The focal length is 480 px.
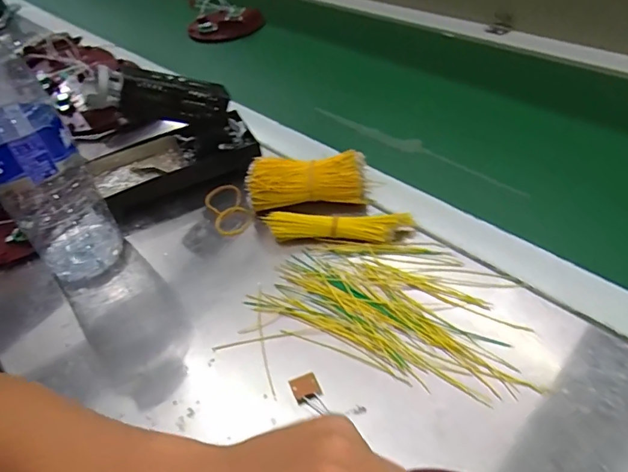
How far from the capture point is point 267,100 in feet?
2.89

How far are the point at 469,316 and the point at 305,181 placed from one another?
17.5cm

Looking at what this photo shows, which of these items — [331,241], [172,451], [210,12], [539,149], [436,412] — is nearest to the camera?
[172,451]

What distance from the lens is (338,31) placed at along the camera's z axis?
78.8 cm

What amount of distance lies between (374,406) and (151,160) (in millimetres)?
349

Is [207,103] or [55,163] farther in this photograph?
[207,103]

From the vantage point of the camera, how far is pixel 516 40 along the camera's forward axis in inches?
24.72

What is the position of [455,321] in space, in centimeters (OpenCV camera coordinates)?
(9.6, 5.8, 32.7)

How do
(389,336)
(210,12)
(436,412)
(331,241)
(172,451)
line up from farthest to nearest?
(210,12) → (331,241) → (389,336) → (436,412) → (172,451)

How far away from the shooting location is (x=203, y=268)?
1.610ft

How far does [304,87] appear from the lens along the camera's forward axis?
2.825ft

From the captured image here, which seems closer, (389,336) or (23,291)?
(389,336)

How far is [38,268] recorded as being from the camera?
431mm

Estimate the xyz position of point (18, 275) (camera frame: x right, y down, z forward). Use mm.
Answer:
(-265, 35, 433)

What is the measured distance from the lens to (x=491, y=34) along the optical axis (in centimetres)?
64.6

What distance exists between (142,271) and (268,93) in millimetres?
534

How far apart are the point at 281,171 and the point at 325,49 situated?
0.48 metres

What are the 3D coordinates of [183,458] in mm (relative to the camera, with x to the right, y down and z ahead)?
(-57, 97, 209)

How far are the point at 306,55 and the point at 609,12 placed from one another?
0.49 meters

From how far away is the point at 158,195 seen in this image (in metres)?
0.47

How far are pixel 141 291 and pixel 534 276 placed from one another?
329 millimetres

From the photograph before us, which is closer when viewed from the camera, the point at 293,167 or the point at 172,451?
the point at 172,451

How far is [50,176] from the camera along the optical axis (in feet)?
1.12
